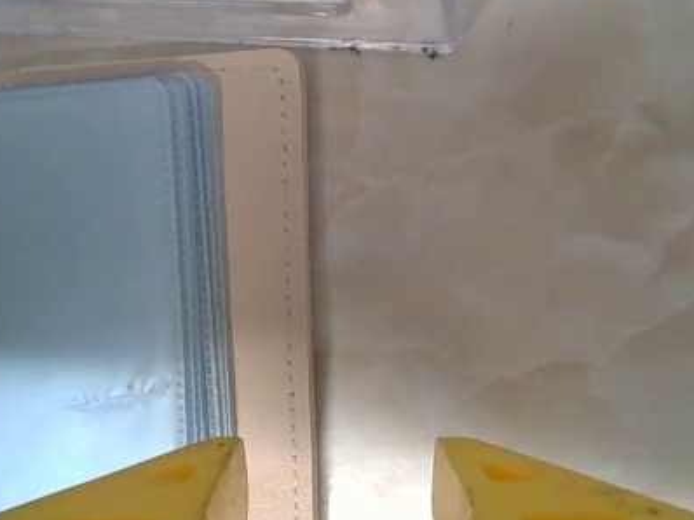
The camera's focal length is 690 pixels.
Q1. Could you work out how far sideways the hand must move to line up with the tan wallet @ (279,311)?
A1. left by 11 millimetres

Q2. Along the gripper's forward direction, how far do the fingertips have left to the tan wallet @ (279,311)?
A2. roughly 39 millimetres

